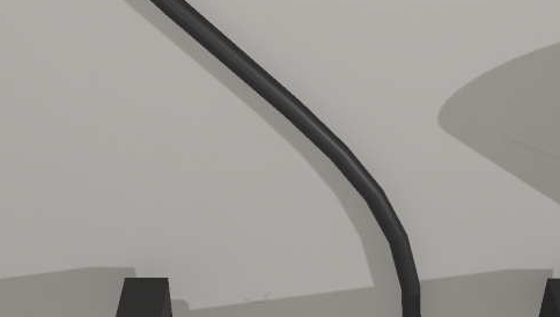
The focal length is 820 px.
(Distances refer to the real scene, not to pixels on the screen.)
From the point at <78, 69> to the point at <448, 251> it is 6.0cm.
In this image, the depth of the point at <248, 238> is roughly 12.4cm.
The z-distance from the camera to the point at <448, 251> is 12.4cm.
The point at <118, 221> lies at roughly 12.2cm from the camera.
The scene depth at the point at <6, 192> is 12.0cm.
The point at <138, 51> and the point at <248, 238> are 3.4cm apart.
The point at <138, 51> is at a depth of 10.7cm.
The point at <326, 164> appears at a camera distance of 11.6cm.
